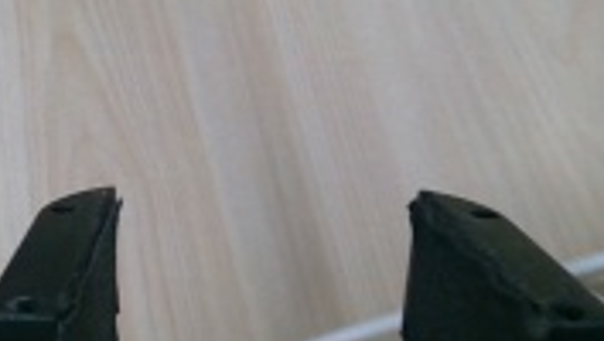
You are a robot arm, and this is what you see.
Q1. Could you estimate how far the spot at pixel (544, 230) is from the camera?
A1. 248 mm

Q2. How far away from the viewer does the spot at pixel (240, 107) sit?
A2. 244 mm

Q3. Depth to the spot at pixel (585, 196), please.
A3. 253 mm

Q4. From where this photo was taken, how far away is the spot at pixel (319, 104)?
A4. 248 mm

